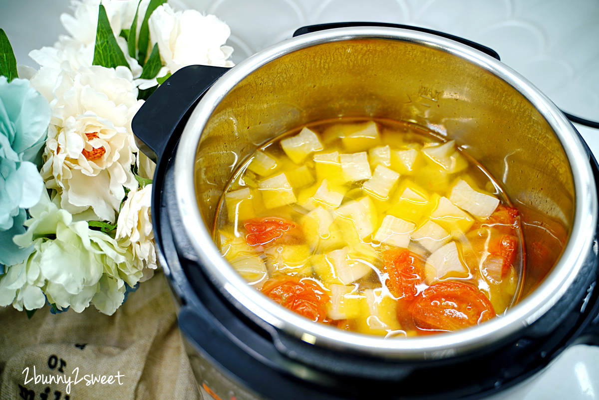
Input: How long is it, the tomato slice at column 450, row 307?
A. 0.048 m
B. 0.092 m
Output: A
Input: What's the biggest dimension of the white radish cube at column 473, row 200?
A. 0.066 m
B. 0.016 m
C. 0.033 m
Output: C
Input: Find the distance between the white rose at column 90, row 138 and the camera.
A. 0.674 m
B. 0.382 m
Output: B
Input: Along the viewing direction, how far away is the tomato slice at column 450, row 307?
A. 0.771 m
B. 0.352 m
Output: B
